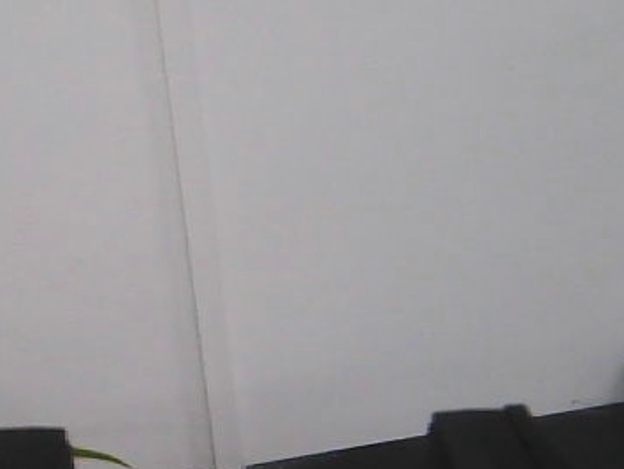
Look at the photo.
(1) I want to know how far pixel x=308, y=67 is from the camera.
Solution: 75.8 cm from the camera.
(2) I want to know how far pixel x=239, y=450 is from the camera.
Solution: 83.1 cm from the camera.
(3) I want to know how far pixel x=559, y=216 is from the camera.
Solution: 85.0 cm from the camera.
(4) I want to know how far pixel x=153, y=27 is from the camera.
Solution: 71.8 cm from the camera.
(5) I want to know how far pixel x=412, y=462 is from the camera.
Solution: 83.4 cm from the camera.
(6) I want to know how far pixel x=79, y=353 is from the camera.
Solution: 77.2 cm from the camera.
